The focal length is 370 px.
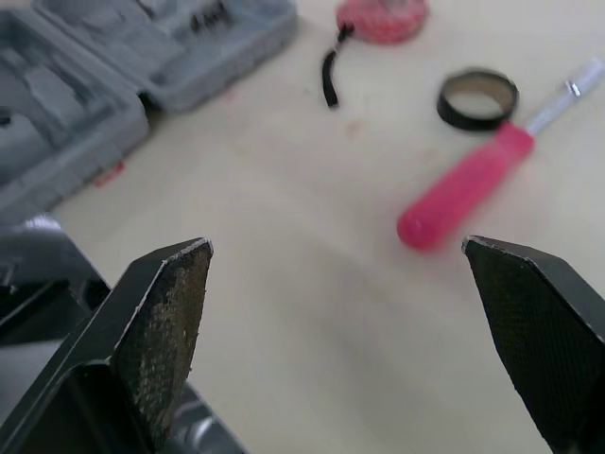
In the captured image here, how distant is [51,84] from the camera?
0.810 feet

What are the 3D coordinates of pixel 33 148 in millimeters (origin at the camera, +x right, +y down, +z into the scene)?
(-154, -45, 210)

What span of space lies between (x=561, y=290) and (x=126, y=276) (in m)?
0.08

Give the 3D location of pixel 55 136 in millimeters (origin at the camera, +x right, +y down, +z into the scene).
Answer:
(-147, -53, 218)

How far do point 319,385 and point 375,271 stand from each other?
0.170ft

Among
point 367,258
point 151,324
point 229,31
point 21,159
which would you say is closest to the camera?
point 151,324

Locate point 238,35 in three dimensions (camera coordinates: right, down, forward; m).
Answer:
(-0.045, -0.135, 0.261)

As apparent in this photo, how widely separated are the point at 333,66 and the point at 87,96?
0.16 m

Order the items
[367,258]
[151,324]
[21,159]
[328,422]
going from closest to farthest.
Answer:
[151,324] < [328,422] < [367,258] < [21,159]

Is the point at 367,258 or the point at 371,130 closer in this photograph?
the point at 367,258

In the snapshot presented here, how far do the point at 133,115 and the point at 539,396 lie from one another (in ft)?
0.76

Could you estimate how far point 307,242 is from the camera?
0.17m

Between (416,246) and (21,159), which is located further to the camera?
(21,159)

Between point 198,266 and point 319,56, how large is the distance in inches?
8.09

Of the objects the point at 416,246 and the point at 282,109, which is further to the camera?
the point at 282,109

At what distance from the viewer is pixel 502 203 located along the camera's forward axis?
0.571ft

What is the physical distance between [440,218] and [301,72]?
0.457 feet

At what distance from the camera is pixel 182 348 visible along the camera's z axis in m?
0.08

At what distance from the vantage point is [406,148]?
0.20 m

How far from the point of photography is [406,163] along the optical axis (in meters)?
0.19

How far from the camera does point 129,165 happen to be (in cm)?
21.2

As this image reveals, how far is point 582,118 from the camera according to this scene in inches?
7.77

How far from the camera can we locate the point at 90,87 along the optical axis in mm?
241
